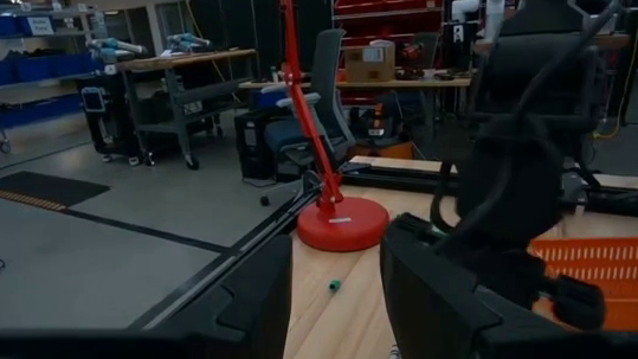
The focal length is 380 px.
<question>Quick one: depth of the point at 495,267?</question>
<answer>26.2 cm.</answer>
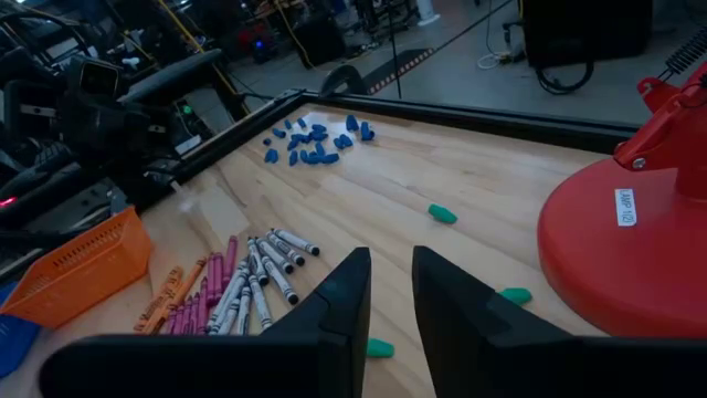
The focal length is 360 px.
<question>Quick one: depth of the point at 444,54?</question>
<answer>318.6 cm.</answer>
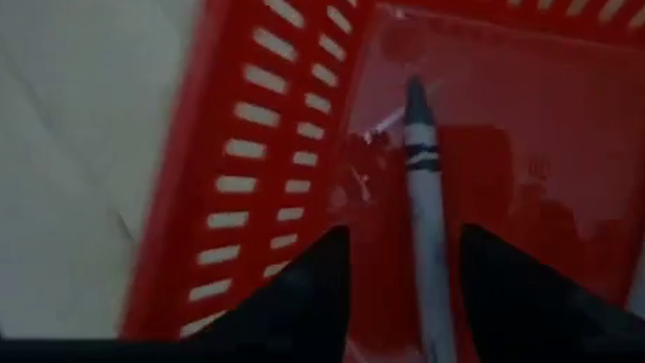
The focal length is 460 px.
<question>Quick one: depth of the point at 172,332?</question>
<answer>8.9 cm.</answer>
